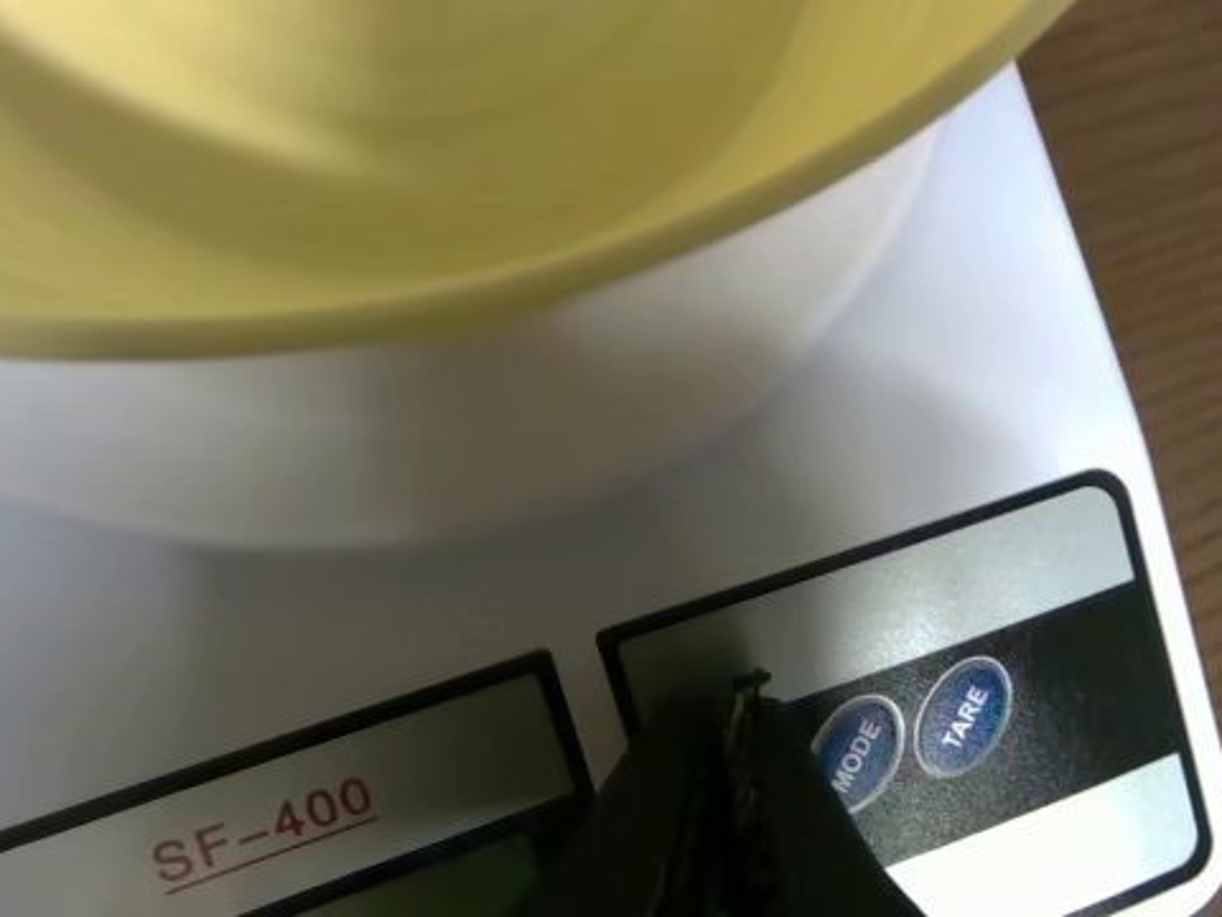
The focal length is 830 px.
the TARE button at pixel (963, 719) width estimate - 0.015 m.
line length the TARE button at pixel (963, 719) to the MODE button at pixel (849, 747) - 0.015 m.
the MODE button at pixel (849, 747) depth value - 0.099 m.
